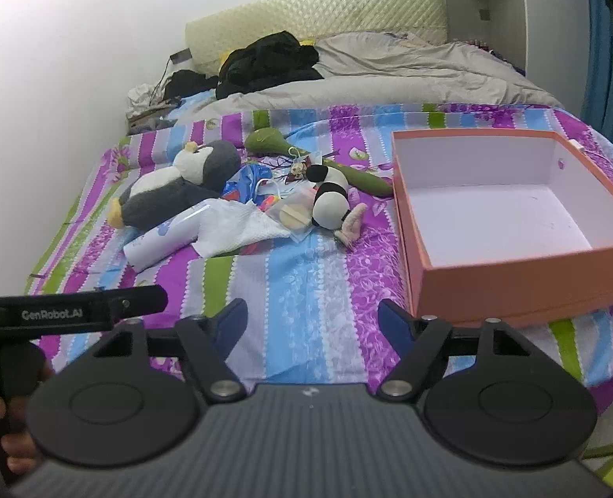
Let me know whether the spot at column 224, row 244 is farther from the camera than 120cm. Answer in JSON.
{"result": false}
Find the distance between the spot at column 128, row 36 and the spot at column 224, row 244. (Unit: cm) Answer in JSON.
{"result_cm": 212.3}
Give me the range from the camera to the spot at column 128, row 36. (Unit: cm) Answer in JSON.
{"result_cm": 139.1}
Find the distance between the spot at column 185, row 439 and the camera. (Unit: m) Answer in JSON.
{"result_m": 0.041}
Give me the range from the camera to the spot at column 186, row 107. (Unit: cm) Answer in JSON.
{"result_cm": 137.0}
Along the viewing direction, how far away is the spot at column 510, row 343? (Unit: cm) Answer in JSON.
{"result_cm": 6.9}
